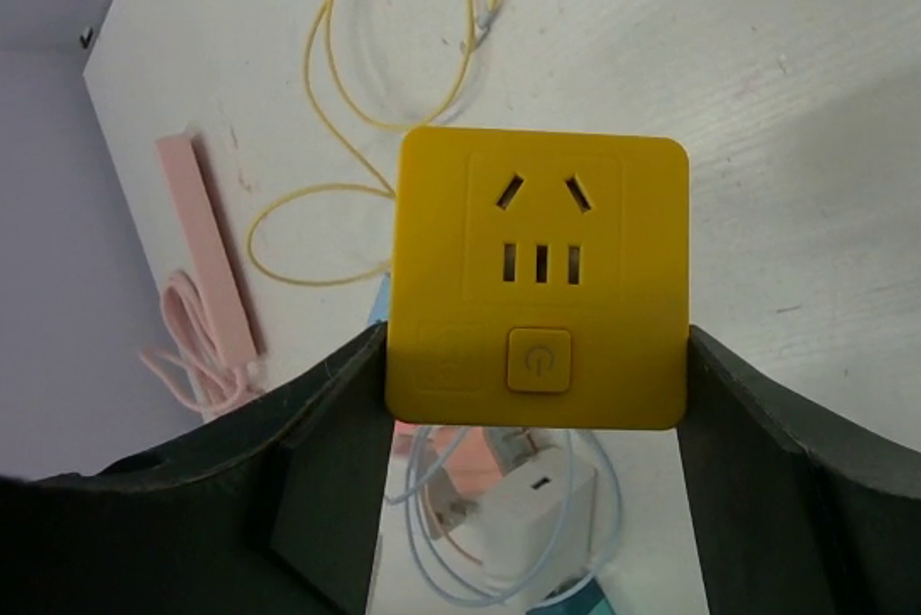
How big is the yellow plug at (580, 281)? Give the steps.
Real span ≈ 5.6 cm
Opposite edges: (394, 274), (688, 286)
Span in pixels = √((688 − 394)² + (286 − 274)²) = 294 px
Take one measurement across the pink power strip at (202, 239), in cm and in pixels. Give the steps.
Real span ≈ 19.6 cm
Opposite edges: (172, 137), (240, 364)
Span in pixels = √((240 − 172)² + (364 − 137)²) = 237 px
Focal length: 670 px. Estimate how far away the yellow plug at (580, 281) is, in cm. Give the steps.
Depth = focal length × real span ÷ span in pixels = 670 × 5.6 ÷ 294 = 12.8 cm
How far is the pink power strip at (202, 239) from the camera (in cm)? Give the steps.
Depth = focal length × real span ÷ span in pixels = 670 × 19.6 ÷ 237 = 55.4 cm
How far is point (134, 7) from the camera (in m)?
0.598
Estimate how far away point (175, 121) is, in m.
0.594
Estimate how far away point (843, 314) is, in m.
0.234
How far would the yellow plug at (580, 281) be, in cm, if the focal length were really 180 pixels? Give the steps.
Depth = focal length × real span ÷ span in pixels = 180 × 5.6 ÷ 294 = 3.4 cm
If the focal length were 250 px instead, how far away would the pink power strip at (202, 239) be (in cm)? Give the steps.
Depth = focal length × real span ÷ span in pixels = 250 × 19.6 ÷ 237 = 20.7 cm
